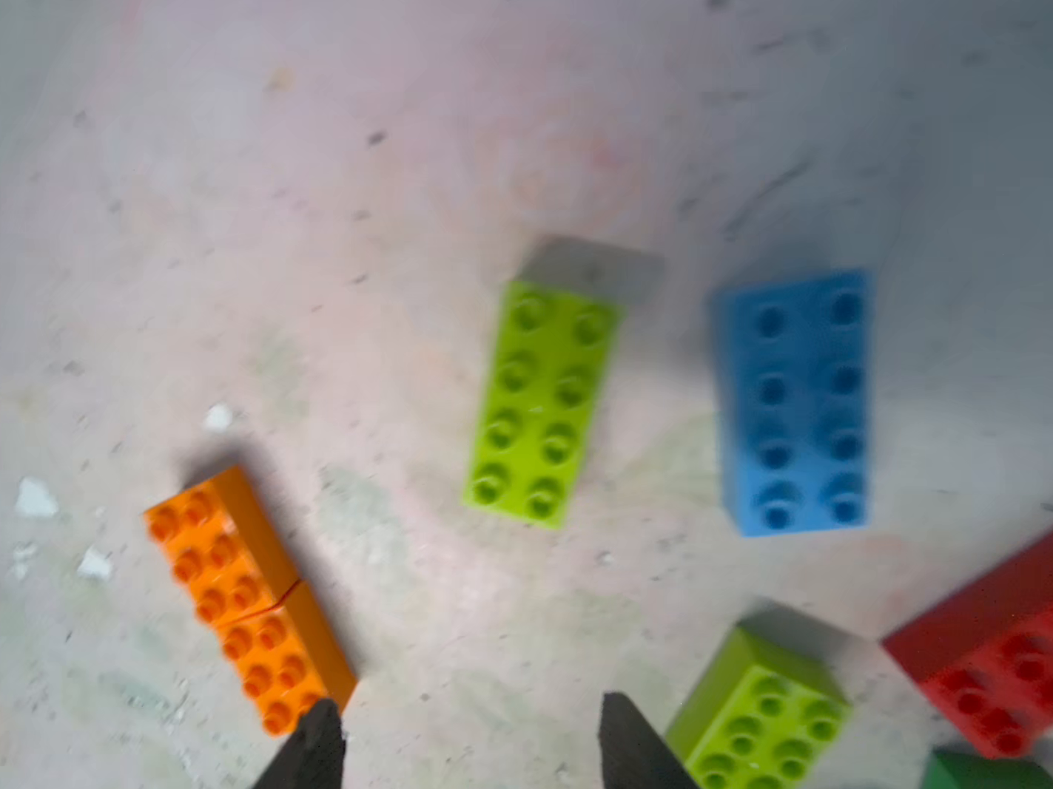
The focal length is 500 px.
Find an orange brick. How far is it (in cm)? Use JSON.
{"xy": [281, 646], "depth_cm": 18.3}
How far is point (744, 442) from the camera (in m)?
0.132
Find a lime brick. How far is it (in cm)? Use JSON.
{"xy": [557, 329], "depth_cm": 13.6}
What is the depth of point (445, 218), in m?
0.156
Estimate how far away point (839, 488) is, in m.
0.129
